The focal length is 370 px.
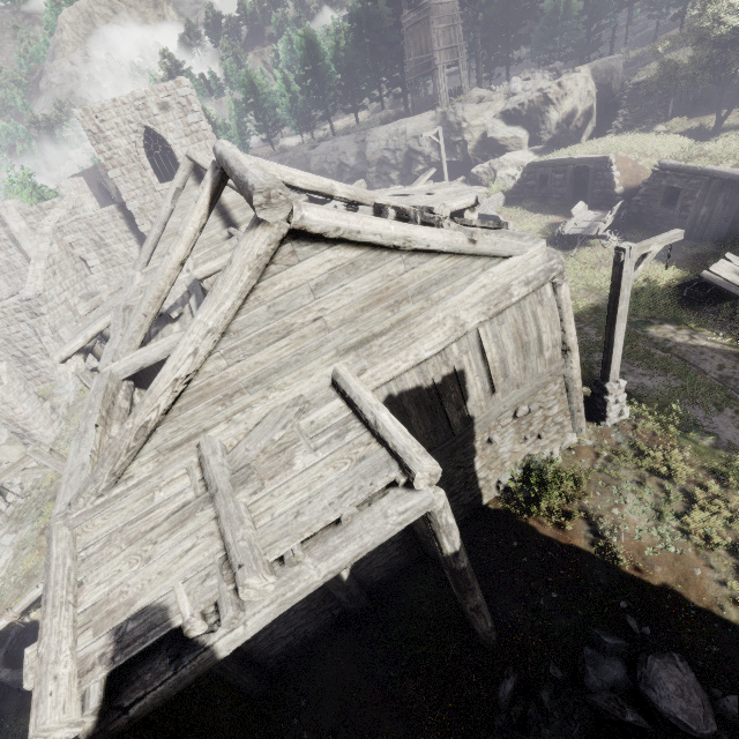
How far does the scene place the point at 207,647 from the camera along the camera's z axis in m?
4.07

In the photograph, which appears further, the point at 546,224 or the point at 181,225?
the point at 546,224

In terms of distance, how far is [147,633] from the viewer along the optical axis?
403cm

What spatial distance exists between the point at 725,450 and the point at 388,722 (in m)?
9.58

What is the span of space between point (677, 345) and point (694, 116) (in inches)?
892

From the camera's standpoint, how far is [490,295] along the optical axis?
22.1ft

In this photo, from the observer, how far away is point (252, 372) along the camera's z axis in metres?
5.41

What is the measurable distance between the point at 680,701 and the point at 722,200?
56.9 feet

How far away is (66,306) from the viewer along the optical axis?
2188 centimetres

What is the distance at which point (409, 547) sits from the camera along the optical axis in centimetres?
866

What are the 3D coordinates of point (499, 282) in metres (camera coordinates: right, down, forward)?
(2.37, -1.59, 6.73)

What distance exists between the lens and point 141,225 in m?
22.5

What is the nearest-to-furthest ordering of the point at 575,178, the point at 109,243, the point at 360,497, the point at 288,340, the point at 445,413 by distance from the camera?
the point at 360,497
the point at 288,340
the point at 445,413
the point at 575,178
the point at 109,243

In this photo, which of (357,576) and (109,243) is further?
(109,243)

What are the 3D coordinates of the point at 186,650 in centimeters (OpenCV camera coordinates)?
(-203, 311, 409)

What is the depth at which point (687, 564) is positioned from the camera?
24.1ft

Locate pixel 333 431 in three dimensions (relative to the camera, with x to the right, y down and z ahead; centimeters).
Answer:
(-52, 89, 531)

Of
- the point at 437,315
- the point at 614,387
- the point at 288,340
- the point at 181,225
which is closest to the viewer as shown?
the point at 288,340

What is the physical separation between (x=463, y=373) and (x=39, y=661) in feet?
22.7

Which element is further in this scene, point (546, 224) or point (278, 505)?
point (546, 224)

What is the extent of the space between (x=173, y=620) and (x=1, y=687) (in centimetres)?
1264

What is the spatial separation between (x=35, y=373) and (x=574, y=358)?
28.5 metres

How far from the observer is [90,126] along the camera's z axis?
19.8 metres
